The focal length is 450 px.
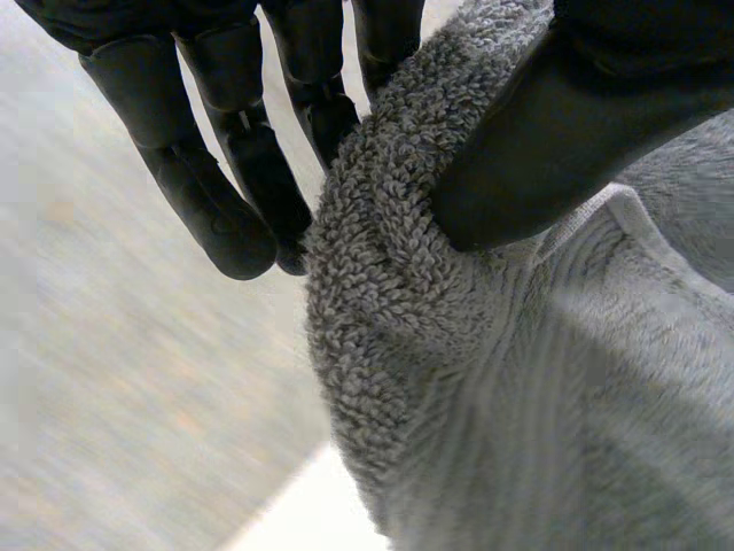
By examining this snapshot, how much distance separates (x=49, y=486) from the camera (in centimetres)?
46.2

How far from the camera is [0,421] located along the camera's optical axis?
1.473 feet

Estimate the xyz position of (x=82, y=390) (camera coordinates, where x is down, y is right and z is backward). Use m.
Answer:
(0.118, -0.304, -0.474)

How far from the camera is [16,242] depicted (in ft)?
1.49

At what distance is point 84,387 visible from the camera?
1.555ft

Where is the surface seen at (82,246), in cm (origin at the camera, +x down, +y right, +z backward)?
(-3.5, -30.4, -47.5)

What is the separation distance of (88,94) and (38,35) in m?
0.07

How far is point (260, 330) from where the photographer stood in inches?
21.25

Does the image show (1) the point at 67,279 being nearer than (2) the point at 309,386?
Yes

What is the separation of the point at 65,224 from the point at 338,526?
415mm

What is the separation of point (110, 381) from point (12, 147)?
0.854 feet

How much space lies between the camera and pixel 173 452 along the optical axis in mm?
504

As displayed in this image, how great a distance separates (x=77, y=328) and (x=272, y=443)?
25.1 cm

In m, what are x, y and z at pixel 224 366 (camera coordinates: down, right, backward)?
(0.102, -0.168, -0.524)

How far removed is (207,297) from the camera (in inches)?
20.43

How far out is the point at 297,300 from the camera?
55.5cm

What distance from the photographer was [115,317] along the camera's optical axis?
48.5 centimetres

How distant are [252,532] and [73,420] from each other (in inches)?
9.14

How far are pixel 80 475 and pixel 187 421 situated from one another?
0.378ft

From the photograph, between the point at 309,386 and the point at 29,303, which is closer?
the point at 29,303

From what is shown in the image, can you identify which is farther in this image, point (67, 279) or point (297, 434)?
point (297, 434)
